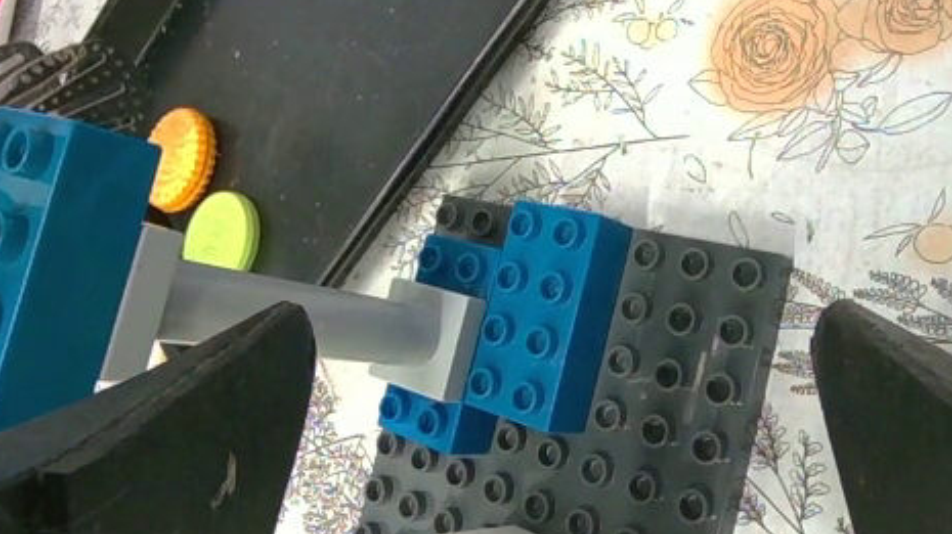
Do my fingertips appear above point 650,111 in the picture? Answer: no
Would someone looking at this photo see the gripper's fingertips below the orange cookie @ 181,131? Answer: yes
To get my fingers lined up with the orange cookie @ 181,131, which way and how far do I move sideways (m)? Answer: left: 0.178 m
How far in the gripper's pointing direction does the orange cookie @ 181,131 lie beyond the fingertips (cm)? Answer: ~20.8 cm
